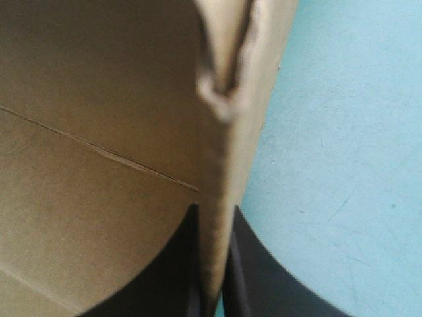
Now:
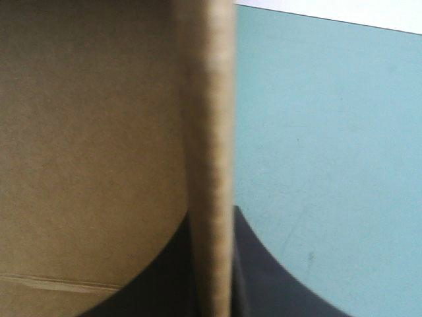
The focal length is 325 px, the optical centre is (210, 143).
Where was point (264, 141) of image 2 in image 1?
[396, 40]
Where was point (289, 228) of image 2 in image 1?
[412, 151]
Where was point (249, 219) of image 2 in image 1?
[356, 128]
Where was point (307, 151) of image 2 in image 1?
out of view
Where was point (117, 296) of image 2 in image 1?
on the gripper
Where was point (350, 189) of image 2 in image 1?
out of view
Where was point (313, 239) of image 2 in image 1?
out of view
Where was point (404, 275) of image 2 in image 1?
out of view
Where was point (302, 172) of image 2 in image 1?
out of view
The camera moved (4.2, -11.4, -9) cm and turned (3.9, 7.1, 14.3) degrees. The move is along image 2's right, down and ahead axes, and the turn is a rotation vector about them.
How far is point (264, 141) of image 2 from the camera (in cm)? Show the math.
In image 1: (396, 40)
Lens distortion: small
With the camera's turn undone = (396, 40) rotated by (-3.9, -7.1, -14.3) degrees = (317, 34)
Disparity in y = 34 - 141 = -107 px
Pixels from centre = 34 - 143 = -109 px
Depth = (focal length * move down - pixels from centre * move ahead) / disparity = (325 * (-11.4) - (-109) * (-9)) / (-107) = (-3705 - 981) / (-107) = -4686 / (-107) = 43.8 cm
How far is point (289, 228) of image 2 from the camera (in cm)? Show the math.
In image 1: (412, 151)
Lens distortion: small
With the camera's turn undone = (412, 151) rotated by (-3.9, -7.1, -14.3) degrees = (359, 130)
Disparity in y = 130 - 228 = -98 px
Pixels from centre = 130 - 143 = -13 px
Depth = (focal length * move down - pixels from centre * move ahead) / disparity = (325 * (-11.4) - (-13) * (-9)) / (-98) = (-3705 - 117) / (-98) = -3822 / (-98) = 39.0 cm
